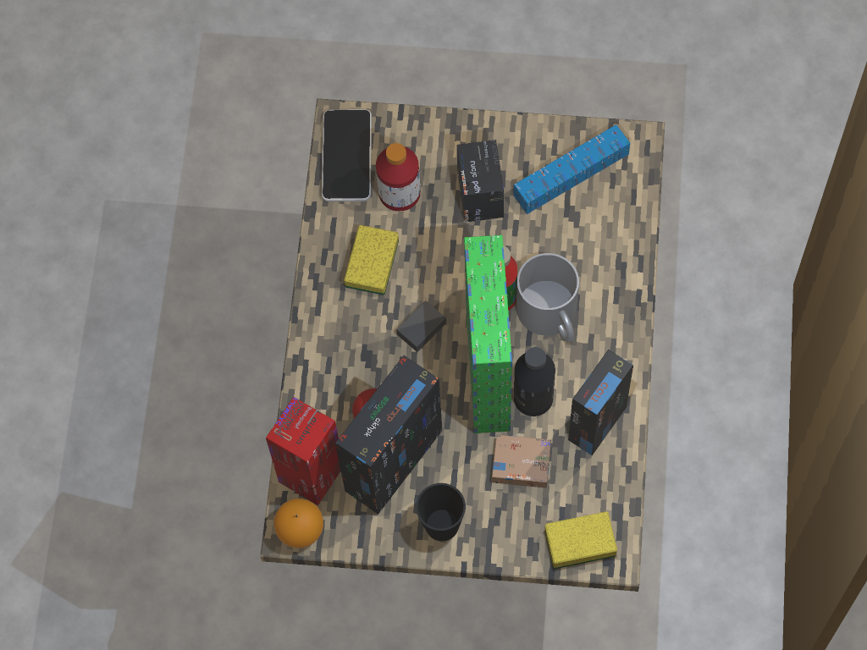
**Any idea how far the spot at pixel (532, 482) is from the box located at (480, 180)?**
1.5 ft

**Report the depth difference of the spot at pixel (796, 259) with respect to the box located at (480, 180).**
2.4 ft

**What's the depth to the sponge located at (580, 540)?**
10.1 ft

